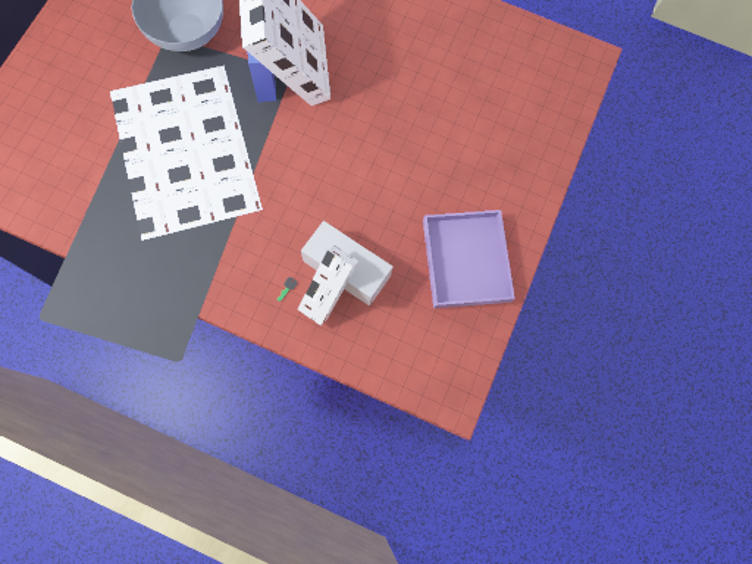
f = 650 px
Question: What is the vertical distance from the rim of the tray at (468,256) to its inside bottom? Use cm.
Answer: 2.0

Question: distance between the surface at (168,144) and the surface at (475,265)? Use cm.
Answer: 58.3

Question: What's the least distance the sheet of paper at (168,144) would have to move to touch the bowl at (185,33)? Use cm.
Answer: 3.8

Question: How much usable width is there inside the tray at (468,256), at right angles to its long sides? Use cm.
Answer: 12.6

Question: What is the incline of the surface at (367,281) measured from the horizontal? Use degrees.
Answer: 0

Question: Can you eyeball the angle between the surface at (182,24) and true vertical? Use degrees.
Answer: 90

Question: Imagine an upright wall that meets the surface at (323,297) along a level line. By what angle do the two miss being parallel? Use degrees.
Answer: 45

